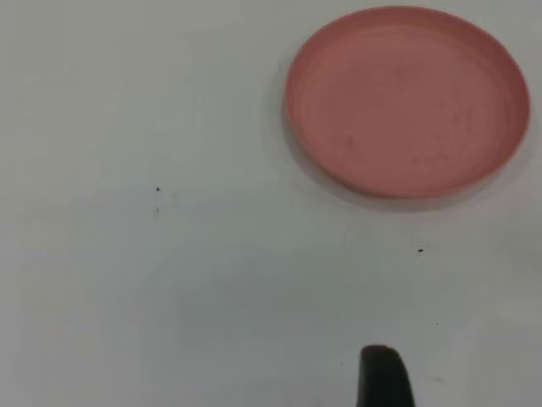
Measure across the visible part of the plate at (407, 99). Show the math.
Physical size: about 19.6 cm
Edge pixels: (284, 102), (530, 102)
Size in pixels = 530 - 284 = 246 px
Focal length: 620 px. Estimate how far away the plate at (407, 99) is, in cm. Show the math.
Depth = focal length * physical size / size in pixels = 620 * 19.6 / 246 = 49.4 cm
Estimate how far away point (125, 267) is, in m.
0.46
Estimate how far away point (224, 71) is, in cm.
52.0
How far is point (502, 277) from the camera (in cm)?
46.7
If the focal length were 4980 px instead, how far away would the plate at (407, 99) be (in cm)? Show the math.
Depth = focal length * physical size / size in pixels = 4980 * 19.6 / 246 = 396.8 cm
